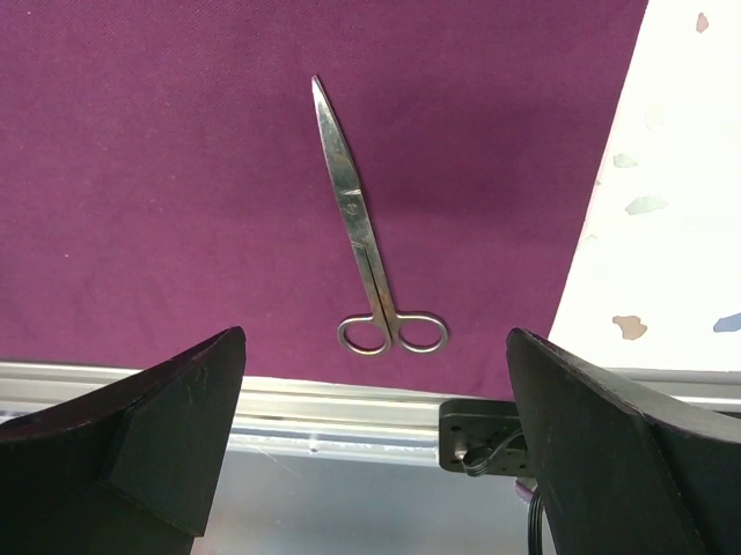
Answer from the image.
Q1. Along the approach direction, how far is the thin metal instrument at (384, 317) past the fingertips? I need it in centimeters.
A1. 4.2 centimeters

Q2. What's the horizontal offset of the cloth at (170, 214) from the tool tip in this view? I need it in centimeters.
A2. left by 8.5 centimeters

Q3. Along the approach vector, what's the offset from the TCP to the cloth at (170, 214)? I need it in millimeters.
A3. 60 millimeters

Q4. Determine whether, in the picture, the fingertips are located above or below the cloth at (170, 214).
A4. below

